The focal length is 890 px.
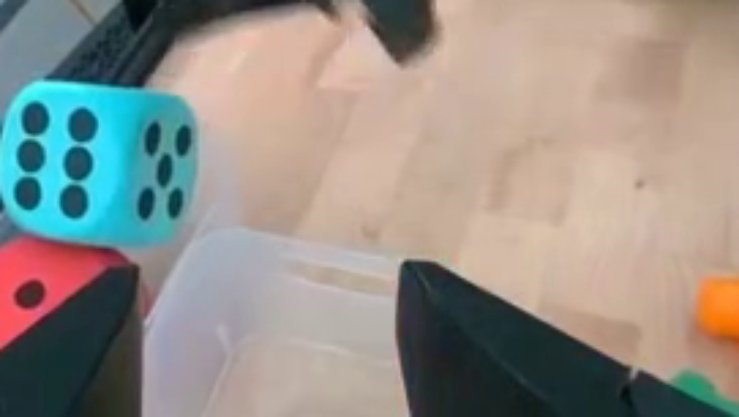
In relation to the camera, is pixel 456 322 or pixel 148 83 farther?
pixel 148 83

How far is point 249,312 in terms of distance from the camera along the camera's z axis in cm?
50.2

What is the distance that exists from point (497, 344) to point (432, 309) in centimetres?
1.2

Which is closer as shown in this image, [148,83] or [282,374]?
[282,374]

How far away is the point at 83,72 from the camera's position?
2.101 ft

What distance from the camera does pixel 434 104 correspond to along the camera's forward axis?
23.35 inches

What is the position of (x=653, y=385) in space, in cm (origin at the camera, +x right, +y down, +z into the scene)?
(2.2, 1.4, 8.0)

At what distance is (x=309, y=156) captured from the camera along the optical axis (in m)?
0.574

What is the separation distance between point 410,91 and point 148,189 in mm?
211

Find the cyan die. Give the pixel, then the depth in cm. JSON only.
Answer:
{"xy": [94, 162], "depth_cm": 44.2}

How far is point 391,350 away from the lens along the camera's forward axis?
0.484 metres

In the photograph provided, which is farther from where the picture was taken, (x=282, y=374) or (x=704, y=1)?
(x=704, y=1)

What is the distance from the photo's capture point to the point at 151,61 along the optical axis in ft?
2.075

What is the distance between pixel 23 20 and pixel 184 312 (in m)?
1.888

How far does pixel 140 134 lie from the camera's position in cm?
44.7

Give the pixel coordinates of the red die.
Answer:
[28,306]

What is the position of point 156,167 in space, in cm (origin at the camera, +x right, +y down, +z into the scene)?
(-11.6, -2.2, 46.8)

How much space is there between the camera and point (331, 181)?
55.9 centimetres

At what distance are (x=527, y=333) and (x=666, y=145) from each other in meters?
0.496
